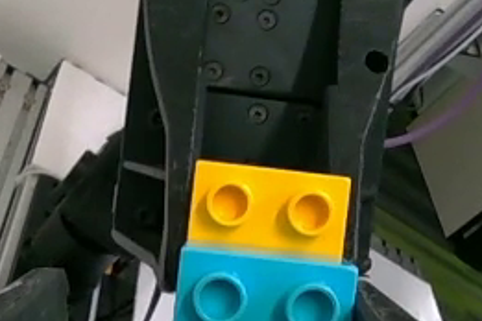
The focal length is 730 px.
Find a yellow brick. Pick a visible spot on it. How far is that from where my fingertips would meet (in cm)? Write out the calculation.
Where the fingertips would meet: at (195, 290), depth ≈ 14.9 cm
Yellow brick: at (248, 207), depth ≈ 14.3 cm
Ahead = object depth - fingertip depth = 14.3 - 14.9 = -0.6 cm
Right of the fingertips ≈ 1.1 cm
Down from the fingertips ≈ -1.7 cm
Distance = √(ahead² + right² + down²) = √((-0.6)² + 1.1² + (-1.7)²) = 2.1 cm
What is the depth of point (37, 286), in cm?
13.2
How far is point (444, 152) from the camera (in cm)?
395.3
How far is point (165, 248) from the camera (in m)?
0.170
